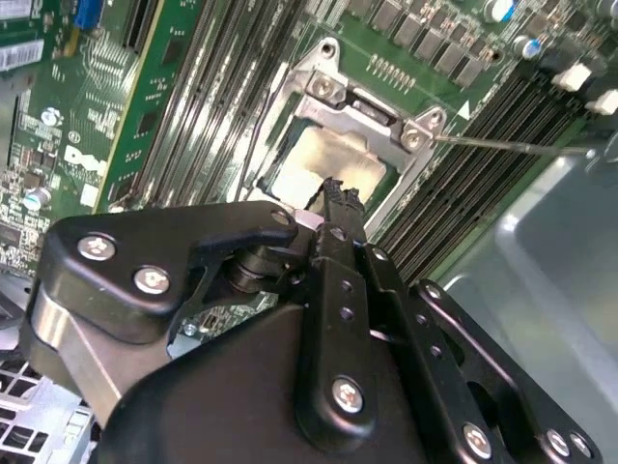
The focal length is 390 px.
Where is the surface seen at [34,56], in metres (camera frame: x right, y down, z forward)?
(-0.090, -0.057, 0.125)

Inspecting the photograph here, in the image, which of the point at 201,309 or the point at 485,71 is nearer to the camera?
the point at 201,309

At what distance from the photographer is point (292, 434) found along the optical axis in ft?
0.193

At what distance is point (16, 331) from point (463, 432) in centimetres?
29.4

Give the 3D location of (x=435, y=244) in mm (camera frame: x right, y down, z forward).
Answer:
(69, 7, 206)

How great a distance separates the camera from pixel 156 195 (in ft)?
0.611

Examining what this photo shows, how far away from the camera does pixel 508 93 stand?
0.163m

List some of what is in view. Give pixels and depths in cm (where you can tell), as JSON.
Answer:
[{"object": "grey metal cpu cover", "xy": [390, 152], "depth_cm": 17.2}, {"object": "thin wire locking lever", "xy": [512, 147]}]

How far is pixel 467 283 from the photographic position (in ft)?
0.666

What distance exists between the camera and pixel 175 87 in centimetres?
15.8

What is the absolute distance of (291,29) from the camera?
149mm

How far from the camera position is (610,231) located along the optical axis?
0.488 ft

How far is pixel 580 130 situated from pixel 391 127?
0.087 meters

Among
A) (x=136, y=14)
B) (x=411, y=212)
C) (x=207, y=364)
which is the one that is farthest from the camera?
(x=411, y=212)

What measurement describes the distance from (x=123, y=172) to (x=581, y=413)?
193mm

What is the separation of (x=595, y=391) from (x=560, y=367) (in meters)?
0.014

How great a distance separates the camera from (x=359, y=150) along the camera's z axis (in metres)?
0.171

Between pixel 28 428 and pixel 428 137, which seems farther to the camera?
pixel 28 428
